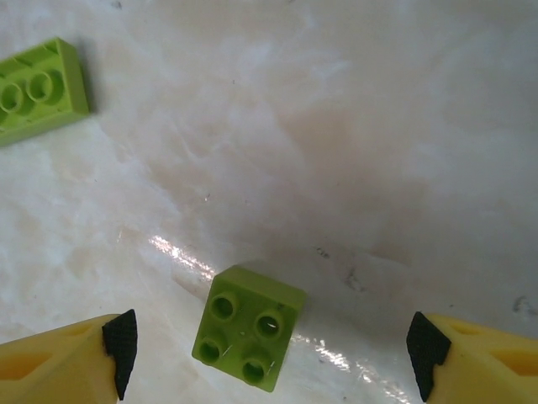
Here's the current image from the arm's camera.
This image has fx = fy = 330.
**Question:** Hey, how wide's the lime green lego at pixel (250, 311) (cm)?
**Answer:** Around 3.0 centimetres, I'd say.

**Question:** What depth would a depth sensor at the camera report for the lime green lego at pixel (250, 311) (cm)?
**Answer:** Close to 11.1 centimetres.

